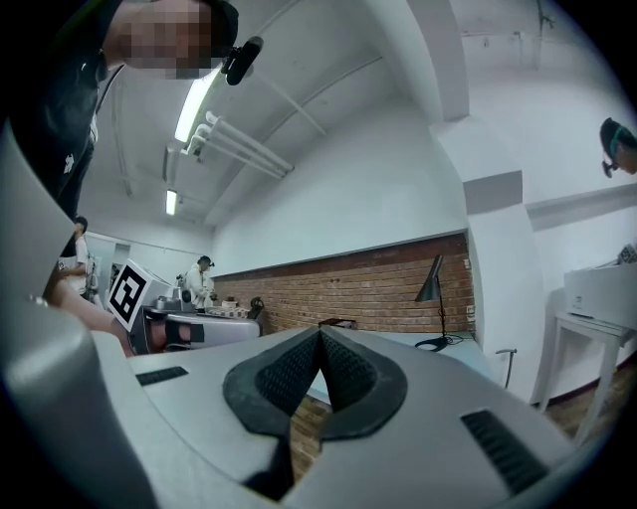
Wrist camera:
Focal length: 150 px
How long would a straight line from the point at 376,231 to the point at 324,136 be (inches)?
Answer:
Roughly 60.9 in
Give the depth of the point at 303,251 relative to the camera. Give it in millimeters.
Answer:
Roughly 1579 mm
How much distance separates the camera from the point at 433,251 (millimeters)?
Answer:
Roughly 933 mm
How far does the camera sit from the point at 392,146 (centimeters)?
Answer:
Roughly 109.0 cm
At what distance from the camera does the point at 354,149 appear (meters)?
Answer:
Roughly 1.349 m
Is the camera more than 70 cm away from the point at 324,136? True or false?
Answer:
True
